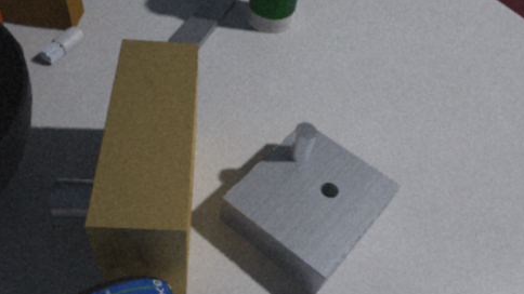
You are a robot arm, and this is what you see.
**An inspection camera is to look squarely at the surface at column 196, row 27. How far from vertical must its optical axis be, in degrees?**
0

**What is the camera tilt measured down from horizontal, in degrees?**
51

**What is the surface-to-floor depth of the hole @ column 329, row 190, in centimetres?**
1.3

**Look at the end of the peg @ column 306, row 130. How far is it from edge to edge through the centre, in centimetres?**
1.4

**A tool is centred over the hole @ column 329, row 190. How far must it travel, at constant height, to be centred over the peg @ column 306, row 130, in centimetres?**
3.3

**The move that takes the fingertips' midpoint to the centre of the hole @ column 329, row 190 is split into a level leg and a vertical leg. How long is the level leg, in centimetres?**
14.9

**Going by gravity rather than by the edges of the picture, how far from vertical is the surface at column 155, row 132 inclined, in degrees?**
90

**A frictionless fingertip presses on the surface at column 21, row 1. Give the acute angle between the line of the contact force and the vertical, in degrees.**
90

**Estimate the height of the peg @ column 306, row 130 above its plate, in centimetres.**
2.4

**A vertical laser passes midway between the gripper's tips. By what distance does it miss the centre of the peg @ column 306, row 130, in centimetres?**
16.8

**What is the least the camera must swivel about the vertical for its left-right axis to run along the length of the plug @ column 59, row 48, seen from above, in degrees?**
61

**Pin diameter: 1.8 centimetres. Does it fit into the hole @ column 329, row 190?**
No.

